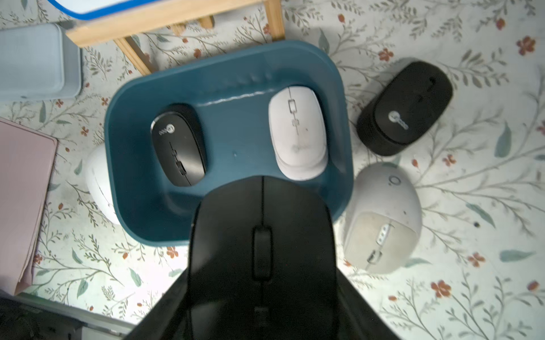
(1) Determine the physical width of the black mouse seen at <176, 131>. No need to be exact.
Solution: Side to side, the width of the black mouse seen at <176, 131> is about 6 centimeters.
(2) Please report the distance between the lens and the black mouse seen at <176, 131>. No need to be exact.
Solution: From where the picture was taken, the black mouse seen at <176, 131> is about 23 centimeters away.
